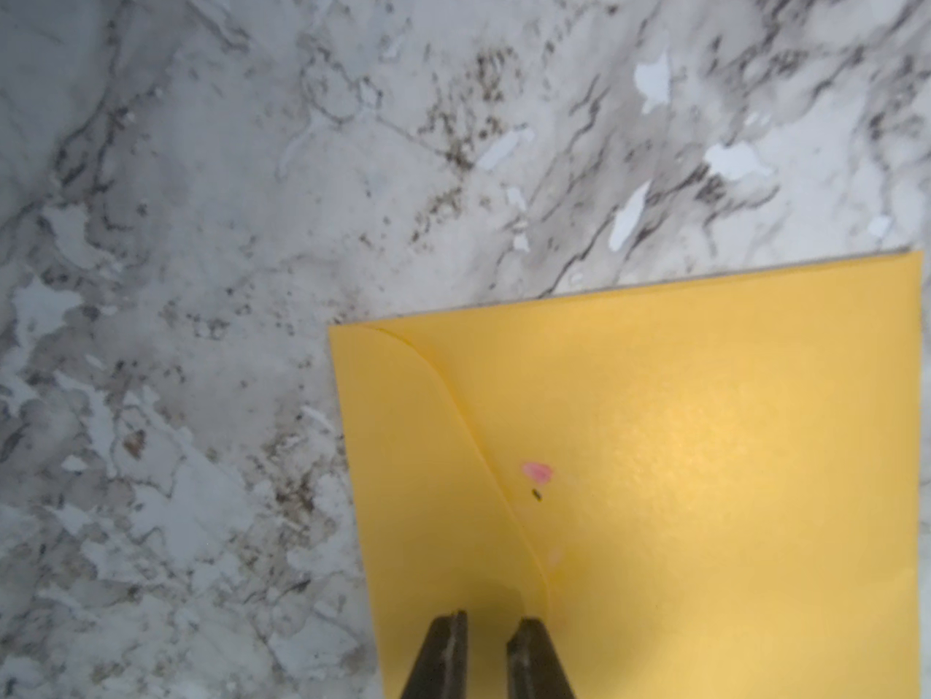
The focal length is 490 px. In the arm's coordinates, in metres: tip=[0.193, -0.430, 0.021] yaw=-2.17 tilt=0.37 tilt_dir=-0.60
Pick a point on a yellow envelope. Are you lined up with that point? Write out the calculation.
Yellow envelope: at (683, 480)
Where the gripper would land: (481, 631)
Gap right in the picture ~ 0.037 m
Gap up in the picture ~ 0.030 m
Picture right, in the arm's axes = (cos(yaw), sin(yaw)) = (cos(-2.17), sin(-2.17)) = (-0.564, -0.826)
Picture up, in the arm's axes = (-sin(yaw), cos(yaw)) = (0.826, -0.564)
Move = gap right * picture right + gap up * picture up = 0.037 * (-0.564, -0.826) + 0.030 * (0.826, -0.564) = (0.004, -0.047) m
Goal = tip + move = (0.193, -0.430) + (0.004, -0.047) = (0.197, -0.477) m
Distance to move = sqrt(0.004**2 + (-0.047)**2) = 0.047 m
Lined up (within 0.02 m)? 0.047 >= 0.02, so no
